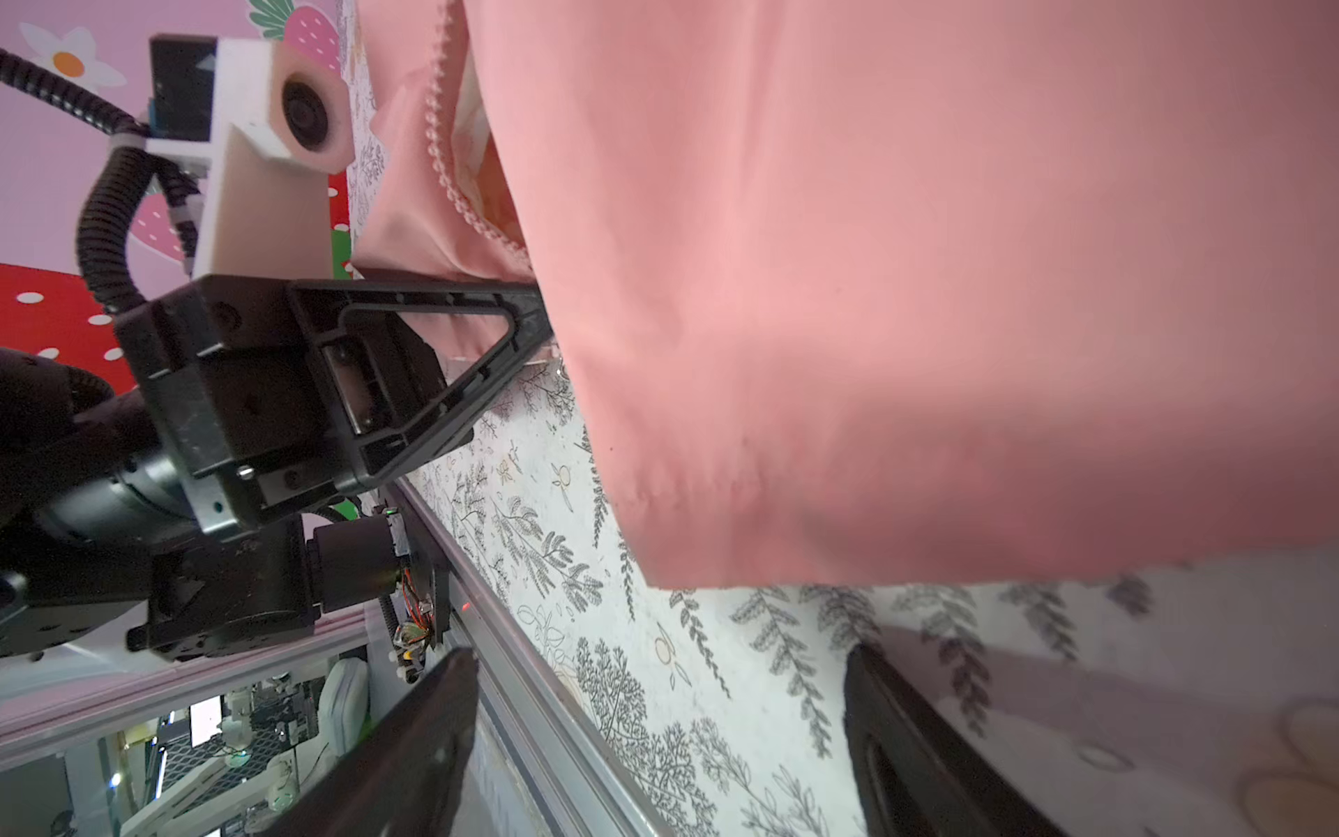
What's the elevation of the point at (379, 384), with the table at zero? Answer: About 60 mm.
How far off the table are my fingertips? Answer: About 33 mm.
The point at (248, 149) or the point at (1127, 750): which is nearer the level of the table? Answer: The point at (1127, 750).
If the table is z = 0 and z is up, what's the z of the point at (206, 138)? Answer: About 99 mm.
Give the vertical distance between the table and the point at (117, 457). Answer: About 128 mm.
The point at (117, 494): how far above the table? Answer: About 129 mm.
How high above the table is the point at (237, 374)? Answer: About 95 mm.
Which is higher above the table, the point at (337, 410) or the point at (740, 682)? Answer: The point at (337, 410).
